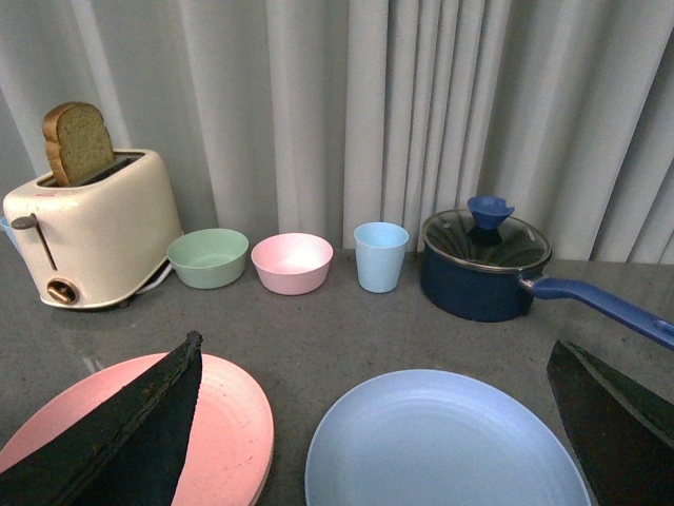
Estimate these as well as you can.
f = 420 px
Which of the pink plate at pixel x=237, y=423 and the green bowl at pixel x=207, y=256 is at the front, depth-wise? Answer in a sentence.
Between the pink plate at pixel x=237, y=423 and the green bowl at pixel x=207, y=256, the lens is nearest to the pink plate.
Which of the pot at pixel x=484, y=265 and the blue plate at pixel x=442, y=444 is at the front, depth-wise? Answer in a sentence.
Between the pot at pixel x=484, y=265 and the blue plate at pixel x=442, y=444, the lens is nearest to the blue plate.
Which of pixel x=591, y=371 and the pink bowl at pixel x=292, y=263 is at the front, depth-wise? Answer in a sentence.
Between pixel x=591, y=371 and the pink bowl at pixel x=292, y=263, the lens is nearest to pixel x=591, y=371.
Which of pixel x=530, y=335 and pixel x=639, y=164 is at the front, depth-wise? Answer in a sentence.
Between pixel x=530, y=335 and pixel x=639, y=164, the lens is nearest to pixel x=530, y=335.
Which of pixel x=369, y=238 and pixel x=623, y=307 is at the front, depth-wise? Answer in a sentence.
Between pixel x=369, y=238 and pixel x=623, y=307, the lens is nearest to pixel x=623, y=307.
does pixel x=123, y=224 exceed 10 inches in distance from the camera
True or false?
True.
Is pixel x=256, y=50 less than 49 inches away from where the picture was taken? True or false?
True.
